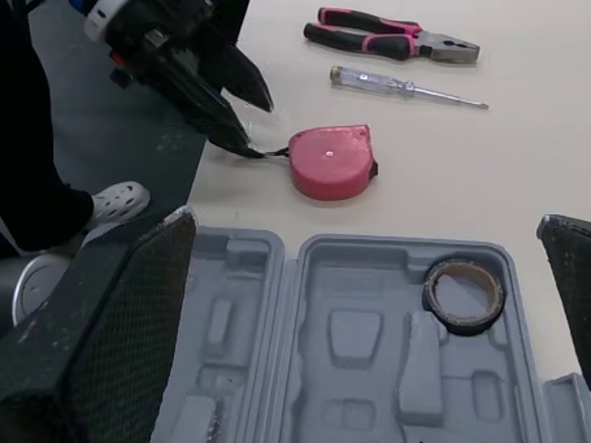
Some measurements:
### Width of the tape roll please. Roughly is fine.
42 mm

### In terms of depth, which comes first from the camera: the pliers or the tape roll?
the tape roll

